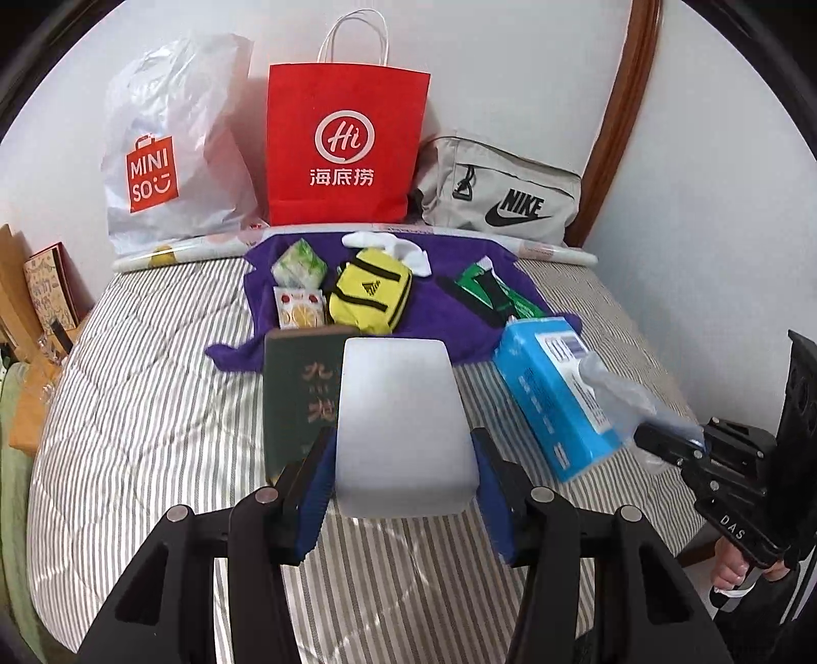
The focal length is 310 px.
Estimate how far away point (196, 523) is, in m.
0.064
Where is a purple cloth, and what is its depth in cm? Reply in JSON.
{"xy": [432, 314], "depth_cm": 36.3}
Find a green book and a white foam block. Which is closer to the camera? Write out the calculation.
Green book: at (302, 360), depth ≈ 21.5 cm
White foam block: at (407, 459), depth ≈ 10.3 cm
Comparison: 10.3 < 21.5
Closer: white foam block
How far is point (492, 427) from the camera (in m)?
0.279
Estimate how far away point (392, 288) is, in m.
0.329
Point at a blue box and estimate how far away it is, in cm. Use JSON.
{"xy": [537, 356], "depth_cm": 26.8}
